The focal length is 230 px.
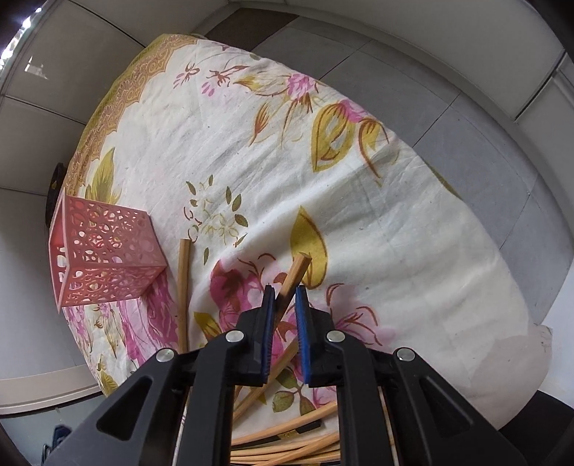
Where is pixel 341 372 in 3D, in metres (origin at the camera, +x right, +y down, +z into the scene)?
(0.019, 0.048, 0.066)

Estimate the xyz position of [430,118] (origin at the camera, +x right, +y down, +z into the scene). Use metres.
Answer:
(0.328, -0.266, 0.395)

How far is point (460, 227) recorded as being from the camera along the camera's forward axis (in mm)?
110

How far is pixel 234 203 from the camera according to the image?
0.17 m

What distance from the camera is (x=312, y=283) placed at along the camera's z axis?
5.55 inches

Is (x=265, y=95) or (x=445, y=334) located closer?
(x=445, y=334)

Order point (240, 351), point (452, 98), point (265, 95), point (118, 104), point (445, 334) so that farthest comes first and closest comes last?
1. point (452, 98)
2. point (118, 104)
3. point (265, 95)
4. point (445, 334)
5. point (240, 351)

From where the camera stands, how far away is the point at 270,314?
0.311 ft

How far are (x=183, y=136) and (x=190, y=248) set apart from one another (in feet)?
0.38

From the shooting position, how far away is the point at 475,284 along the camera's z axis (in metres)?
0.10

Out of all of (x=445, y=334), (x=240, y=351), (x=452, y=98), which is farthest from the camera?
(x=452, y=98)

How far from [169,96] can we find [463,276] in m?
0.34

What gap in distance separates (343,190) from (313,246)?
0.04 metres

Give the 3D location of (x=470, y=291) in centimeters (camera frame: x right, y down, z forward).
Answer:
(11.4, 3.6, 10.3)

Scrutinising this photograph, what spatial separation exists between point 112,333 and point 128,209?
0.648 ft

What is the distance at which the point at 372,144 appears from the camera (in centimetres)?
13.2

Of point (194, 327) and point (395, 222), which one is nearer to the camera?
point (395, 222)

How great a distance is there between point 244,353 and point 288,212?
3.62 inches

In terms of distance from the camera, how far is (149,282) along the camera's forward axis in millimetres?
190

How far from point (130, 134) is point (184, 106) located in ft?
0.37

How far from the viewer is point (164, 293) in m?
0.19

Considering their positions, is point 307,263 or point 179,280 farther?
point 179,280

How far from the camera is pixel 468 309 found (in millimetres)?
102
